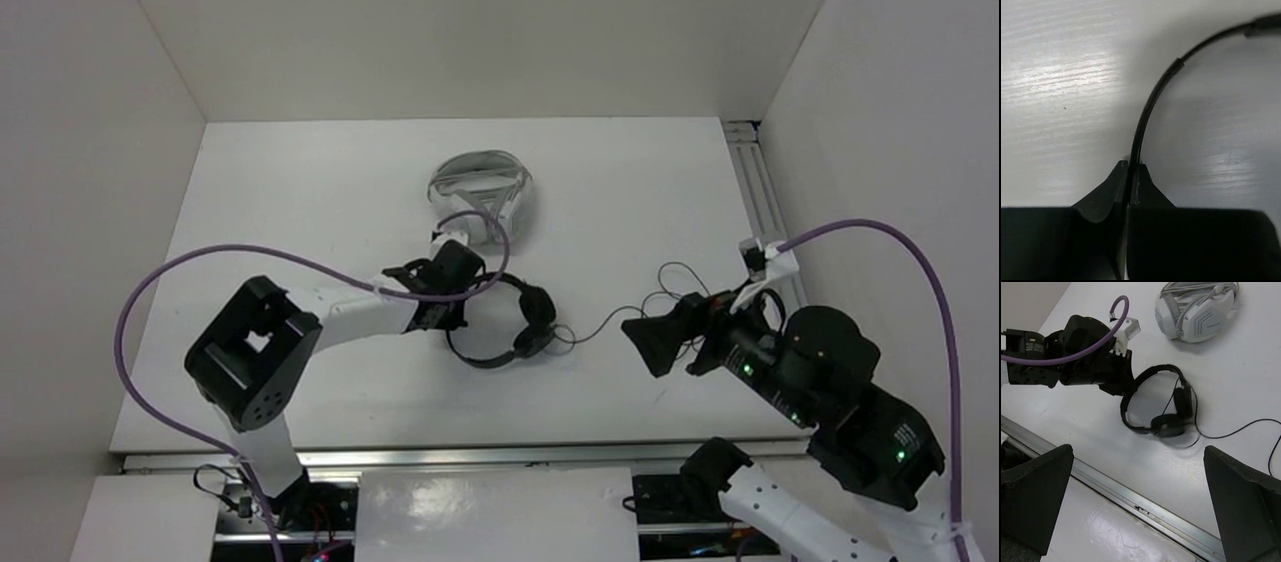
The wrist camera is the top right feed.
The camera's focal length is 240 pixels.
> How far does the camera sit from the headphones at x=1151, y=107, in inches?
Somewhere near 5.4 inches.
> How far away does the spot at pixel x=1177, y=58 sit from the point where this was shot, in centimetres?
Roughly 13.4 centimetres from the viewpoint.
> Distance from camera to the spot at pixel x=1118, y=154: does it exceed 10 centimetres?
yes
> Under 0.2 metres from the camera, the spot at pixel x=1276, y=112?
yes
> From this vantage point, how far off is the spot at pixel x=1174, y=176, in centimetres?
Roughly 15.4 centimetres.
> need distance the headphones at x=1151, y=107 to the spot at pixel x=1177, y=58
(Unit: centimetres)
3.0 centimetres
